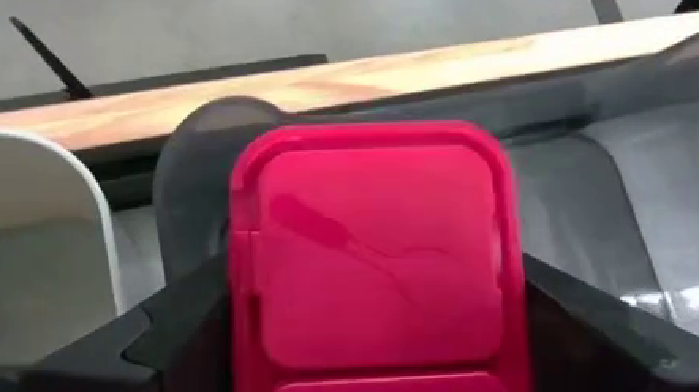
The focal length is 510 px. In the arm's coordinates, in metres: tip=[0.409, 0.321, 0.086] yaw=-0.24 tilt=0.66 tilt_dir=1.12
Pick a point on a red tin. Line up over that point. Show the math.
Red tin: pixel (370, 269)
Where the gripper would land: (373, 267)
Gap right in the image ~ -0.008 m
Gap up in the image ~ -0.004 m
Image right, in the arm's axes = (cos(yaw), sin(yaw)) = (cos(-0.24), sin(-0.24)) = (0.971, -0.238)
Image up, in the arm's axes = (-sin(yaw), cos(yaw)) = (0.238, 0.971)
Move = gap right * image right + gap up * image up = -0.008 * (0.971, -0.238) + (-0.004) * (0.238, 0.971) = (-0.009, -0.002) m
New position = tip + move = (0.409, 0.321) + (-0.009, -0.002) = (0.400, 0.319) m
Length of the move = sqrt((-0.009)**2 + (-0.002)**2) = 0.009 m
Lined up before moving (within 0.02 m)? 0.009 < 0.02, so yes
